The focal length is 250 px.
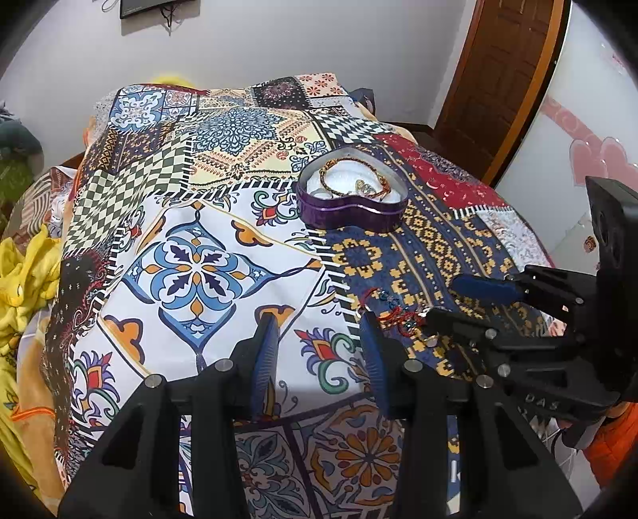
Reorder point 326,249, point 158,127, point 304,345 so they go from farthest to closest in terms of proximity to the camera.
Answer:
point 158,127, point 326,249, point 304,345

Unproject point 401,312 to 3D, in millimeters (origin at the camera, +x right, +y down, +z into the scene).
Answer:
(60, 40, 169)

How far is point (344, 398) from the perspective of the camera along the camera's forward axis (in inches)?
4.35

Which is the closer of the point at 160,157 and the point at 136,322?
the point at 136,322

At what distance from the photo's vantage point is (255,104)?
57.5 cm

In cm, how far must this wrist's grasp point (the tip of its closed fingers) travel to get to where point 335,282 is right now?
5.2

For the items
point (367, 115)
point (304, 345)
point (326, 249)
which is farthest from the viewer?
point (367, 115)

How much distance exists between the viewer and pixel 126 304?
11.3 cm

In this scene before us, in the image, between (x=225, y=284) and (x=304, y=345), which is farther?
(x=225, y=284)

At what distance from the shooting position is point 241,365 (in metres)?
0.08

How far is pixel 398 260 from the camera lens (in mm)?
198

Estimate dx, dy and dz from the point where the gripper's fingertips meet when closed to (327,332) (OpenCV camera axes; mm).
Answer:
(5, 11, 15)

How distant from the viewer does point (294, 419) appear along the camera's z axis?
0.327 feet

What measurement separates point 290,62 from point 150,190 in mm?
1361

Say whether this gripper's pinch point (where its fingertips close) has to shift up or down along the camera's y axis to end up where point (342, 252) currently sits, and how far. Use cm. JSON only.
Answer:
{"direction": "up", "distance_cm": 3.8}

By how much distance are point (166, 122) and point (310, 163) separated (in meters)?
0.39

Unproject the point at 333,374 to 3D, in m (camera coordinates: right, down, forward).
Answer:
(0.007, 0.061, 0.119)

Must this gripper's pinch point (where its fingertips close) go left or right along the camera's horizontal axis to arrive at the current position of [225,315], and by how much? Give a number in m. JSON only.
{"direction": "left", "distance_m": 0.054}

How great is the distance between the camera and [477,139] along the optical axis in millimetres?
1443

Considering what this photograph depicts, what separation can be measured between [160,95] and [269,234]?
0.51 meters

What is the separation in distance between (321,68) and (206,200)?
4.752 feet

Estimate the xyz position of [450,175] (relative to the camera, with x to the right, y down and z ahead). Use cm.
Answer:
(17.9, -11.2, 28.9)

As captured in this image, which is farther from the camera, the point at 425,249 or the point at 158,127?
the point at 158,127

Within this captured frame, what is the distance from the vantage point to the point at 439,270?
0.630ft

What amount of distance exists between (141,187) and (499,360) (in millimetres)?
340

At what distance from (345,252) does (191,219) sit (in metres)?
0.13

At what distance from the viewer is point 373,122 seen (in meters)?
0.41
